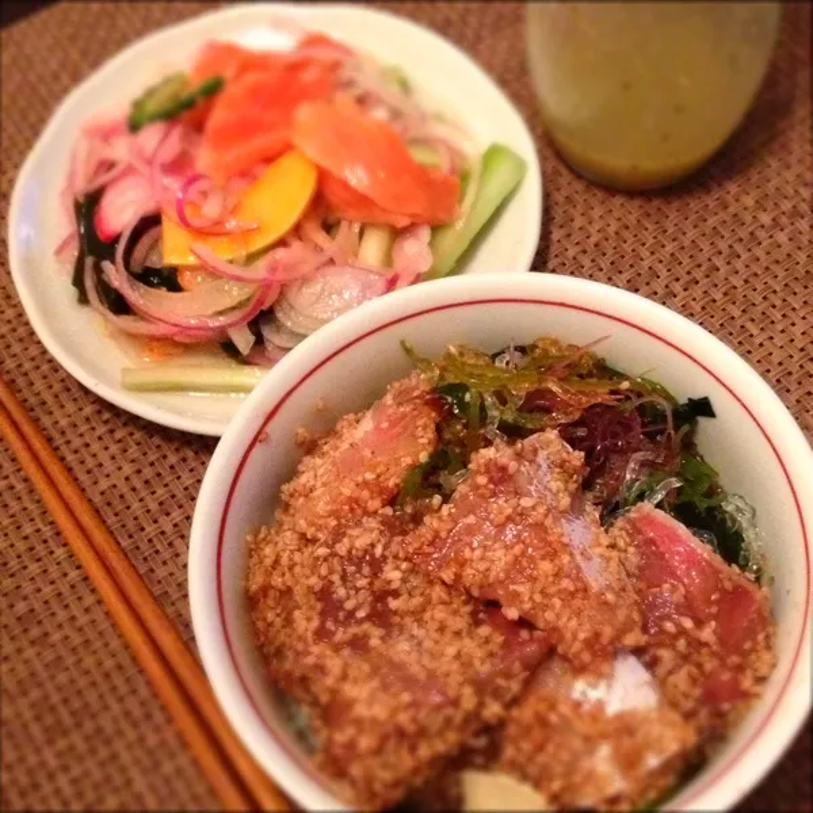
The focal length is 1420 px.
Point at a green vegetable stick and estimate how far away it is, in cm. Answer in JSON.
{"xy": [193, 378], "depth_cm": 41.9}
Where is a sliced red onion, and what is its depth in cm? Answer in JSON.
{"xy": [266, 266], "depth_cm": 43.1}
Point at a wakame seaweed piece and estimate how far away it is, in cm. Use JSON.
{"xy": [87, 241], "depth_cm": 44.5}
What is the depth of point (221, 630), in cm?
33.1
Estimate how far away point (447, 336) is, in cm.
37.3
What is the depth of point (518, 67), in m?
0.498
